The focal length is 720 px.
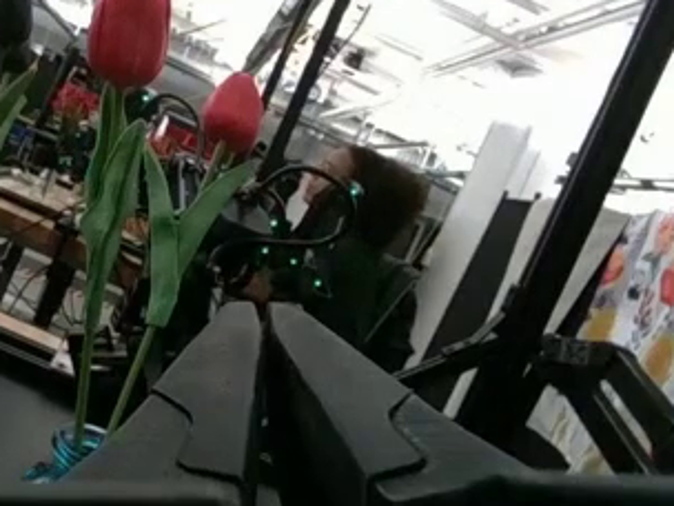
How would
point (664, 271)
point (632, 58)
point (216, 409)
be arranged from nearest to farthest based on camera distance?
point (216, 409)
point (632, 58)
point (664, 271)

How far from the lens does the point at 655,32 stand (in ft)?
2.659

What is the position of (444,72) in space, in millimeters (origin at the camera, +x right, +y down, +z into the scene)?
(747, -1304, 5338)

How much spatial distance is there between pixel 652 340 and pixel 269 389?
328.2cm

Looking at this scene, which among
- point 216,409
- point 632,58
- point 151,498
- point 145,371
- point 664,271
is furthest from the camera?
point 664,271

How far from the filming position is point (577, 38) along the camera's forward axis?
470.4 centimetres

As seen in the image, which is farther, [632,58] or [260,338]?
[632,58]

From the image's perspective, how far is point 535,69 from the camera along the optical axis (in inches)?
202.29

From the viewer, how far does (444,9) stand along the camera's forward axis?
5026 mm

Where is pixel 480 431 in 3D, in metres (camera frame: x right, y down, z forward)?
(0.146, 0.189, 0.814)

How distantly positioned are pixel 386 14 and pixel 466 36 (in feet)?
1.906

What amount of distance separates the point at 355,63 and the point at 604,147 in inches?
185.55

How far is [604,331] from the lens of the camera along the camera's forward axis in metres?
3.462

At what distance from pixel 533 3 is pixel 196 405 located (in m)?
4.993

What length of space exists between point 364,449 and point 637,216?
12.667 ft

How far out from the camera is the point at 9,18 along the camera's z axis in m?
0.458

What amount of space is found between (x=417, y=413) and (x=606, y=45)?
5.012 meters

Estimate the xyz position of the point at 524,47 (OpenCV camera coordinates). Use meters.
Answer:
(1.207, -1.360, 4.977)

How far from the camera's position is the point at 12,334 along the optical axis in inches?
30.19

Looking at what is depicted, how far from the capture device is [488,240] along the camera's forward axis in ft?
14.571

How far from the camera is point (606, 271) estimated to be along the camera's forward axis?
3.682 meters

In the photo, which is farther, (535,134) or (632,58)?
(535,134)

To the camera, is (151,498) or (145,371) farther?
(145,371)
